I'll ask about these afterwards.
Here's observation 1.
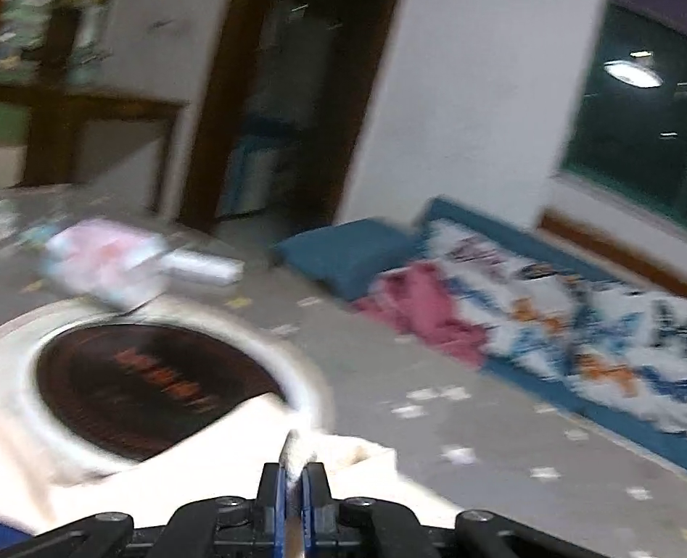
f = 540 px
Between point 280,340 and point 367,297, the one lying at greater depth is point 367,297.
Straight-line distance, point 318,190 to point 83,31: 210 centimeters.
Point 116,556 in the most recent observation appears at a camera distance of 7 centimeters.
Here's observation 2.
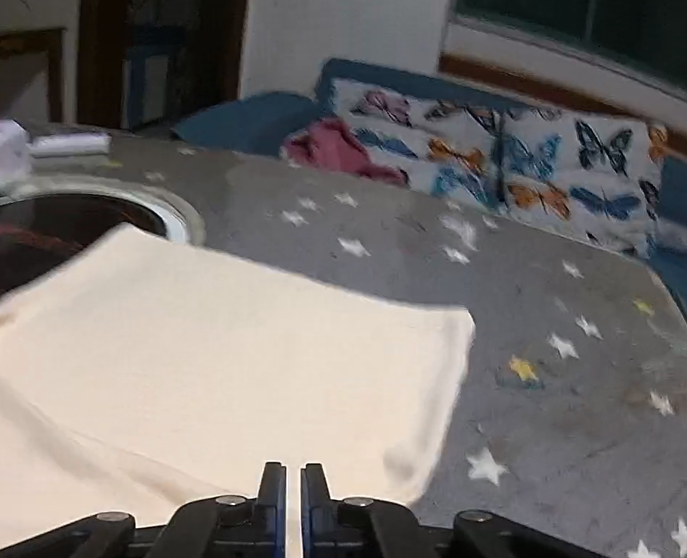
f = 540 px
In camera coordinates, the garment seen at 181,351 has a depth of 29 centimeters.
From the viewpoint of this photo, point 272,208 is 53 centimeters away.
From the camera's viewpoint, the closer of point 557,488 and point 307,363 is point 557,488.
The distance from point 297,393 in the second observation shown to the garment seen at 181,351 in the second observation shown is 7 centimeters.
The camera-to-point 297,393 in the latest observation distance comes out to 28 centimeters.
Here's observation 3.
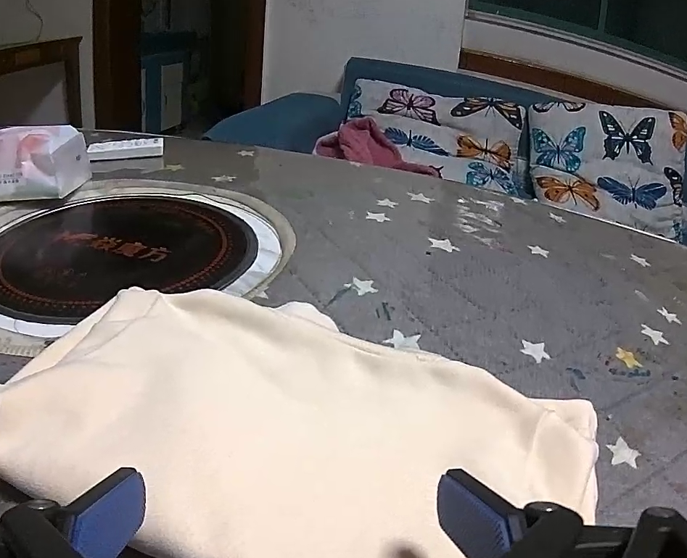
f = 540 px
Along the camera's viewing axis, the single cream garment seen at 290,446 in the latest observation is 21 centimeters out.
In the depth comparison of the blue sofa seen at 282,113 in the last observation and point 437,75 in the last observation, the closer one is the blue sofa seen at 282,113 in the last observation.
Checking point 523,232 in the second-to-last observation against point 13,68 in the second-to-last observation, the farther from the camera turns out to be point 13,68 in the second-to-last observation.
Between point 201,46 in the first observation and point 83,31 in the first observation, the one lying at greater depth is point 83,31 in the first observation.
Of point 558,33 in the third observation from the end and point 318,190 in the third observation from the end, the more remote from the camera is point 318,190 in the third observation from the end.
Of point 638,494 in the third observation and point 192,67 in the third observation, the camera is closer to point 638,494 in the third observation.
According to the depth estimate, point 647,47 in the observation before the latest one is 224 centimeters from the camera.
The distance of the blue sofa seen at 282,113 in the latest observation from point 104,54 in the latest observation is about 125 centimeters.
